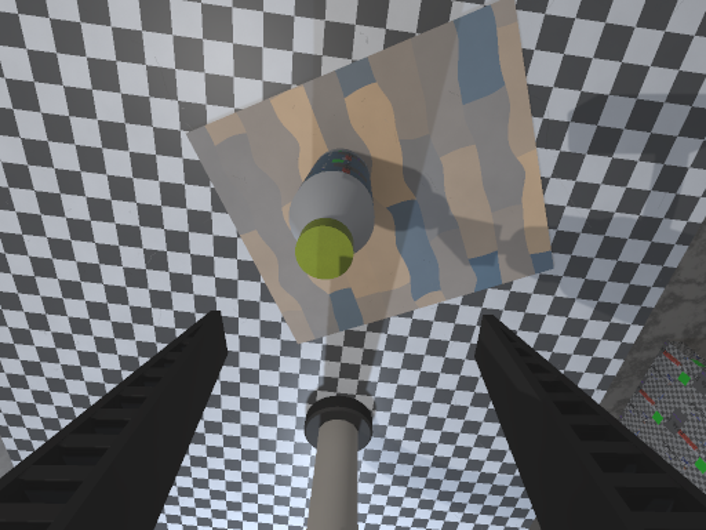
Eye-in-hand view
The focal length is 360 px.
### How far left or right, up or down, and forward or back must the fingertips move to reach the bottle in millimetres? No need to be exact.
left 11 / up 14 / forward 104

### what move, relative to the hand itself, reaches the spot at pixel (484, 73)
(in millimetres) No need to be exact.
right 111 / up 84 / forward 250

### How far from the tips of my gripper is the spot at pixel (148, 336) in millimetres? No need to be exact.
403

